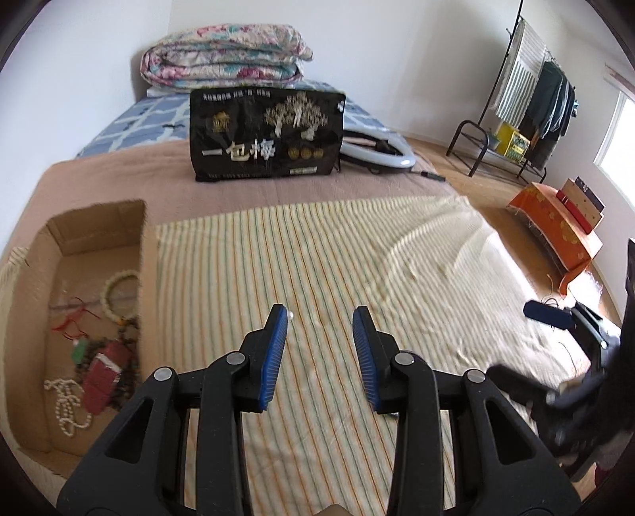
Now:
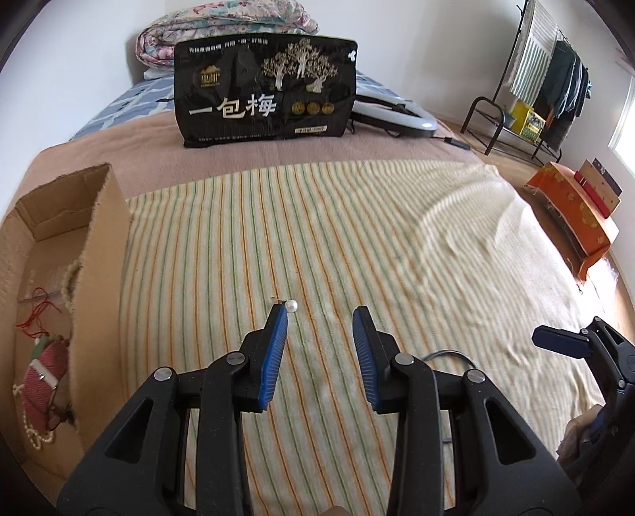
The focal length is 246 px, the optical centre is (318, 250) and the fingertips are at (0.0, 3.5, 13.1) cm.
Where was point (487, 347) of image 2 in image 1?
[439, 350]
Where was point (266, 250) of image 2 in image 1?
[269, 274]
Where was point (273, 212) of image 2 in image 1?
[274, 245]
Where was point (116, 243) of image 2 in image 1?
[149, 264]
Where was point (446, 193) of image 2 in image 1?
[414, 226]
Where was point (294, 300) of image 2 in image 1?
[291, 312]
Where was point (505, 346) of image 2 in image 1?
[455, 350]
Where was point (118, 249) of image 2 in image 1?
[151, 269]
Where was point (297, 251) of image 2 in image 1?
[292, 276]
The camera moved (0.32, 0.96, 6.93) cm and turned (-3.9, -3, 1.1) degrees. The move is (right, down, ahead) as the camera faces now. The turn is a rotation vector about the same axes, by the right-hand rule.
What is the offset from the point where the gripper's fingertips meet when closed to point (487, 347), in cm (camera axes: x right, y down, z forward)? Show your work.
Same point in image 1: (439, 350)
Lens distortion: too large to triangulate
Depth by eye ≈ 15.4 cm
Right of the camera ≈ 13.9 cm
Down from the camera ≈ 8.0 cm
Offset = (right, down, depth) - fingertips = (13.9, 8.0, 15.4) - (0.0, 3.5, 13.1) = (13.9, 4.5, 2.3) cm
Between the fingers? no
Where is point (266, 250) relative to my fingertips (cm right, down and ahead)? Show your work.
Same point in image 1: (269, 274)
Lens distortion: small
Corrected for the turn = (269, 274) rotated by (3.9, 3, -1.1) degrees = (283, 258)
Disparity in x = 283 - 266 = 17 px
Pixels from centre = 283 - 318 = -35 px
Depth = (focal length × move right - pixels from centre × move ahead) / disparity = (246 × 0.32 - (-35) × 6.93) / 17 = (78.72 - (-242.55)) / 17 = 321.27 / 17 = 18.9 cm
Right of the camera = (x - centre x) × depth / focal length = (266 - 318) × 18.9 / 246 = -4.0 cm
Down from the camera = (y - centre y) × depth / focal length = (250 - 250) × 18.9 / 246 = 0.0 cm
Offset = (right, down, depth) - fingertips = (-4.0, 0.0, 18.9) - (0.0, 3.5, 13.1) = (-4.0, -3.5, 5.8) cm
Between the fingers? no
